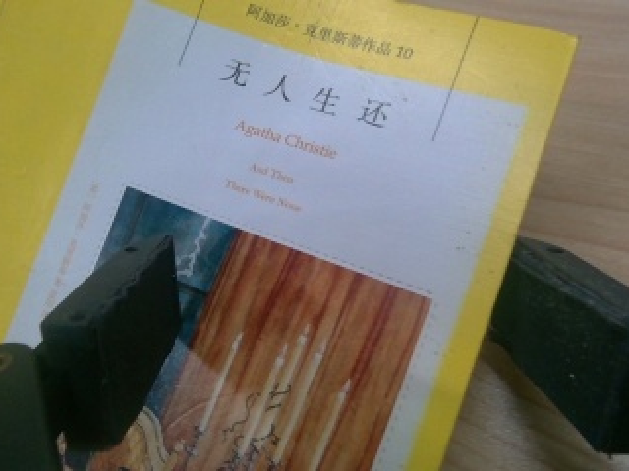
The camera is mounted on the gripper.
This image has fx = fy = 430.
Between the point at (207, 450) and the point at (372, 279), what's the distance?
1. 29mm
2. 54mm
2
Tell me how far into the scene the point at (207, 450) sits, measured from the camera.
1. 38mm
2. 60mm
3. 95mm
3
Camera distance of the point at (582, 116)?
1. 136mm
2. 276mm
1
